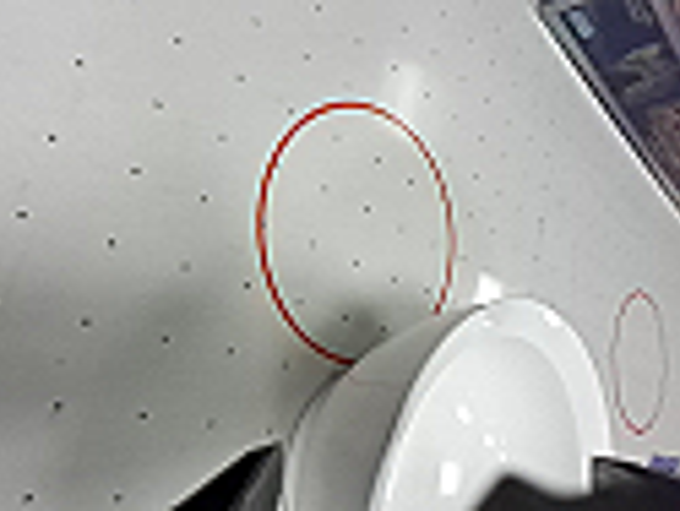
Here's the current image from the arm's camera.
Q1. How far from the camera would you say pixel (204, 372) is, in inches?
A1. approximately 7 in

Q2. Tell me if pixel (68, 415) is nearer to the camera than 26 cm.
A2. yes

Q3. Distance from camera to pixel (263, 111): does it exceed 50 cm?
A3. no

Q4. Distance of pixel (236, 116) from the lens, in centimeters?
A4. approximately 19 cm

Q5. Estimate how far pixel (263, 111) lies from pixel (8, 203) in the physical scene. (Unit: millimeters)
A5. approximately 94 mm

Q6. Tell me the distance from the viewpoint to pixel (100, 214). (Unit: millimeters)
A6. approximately 157 mm

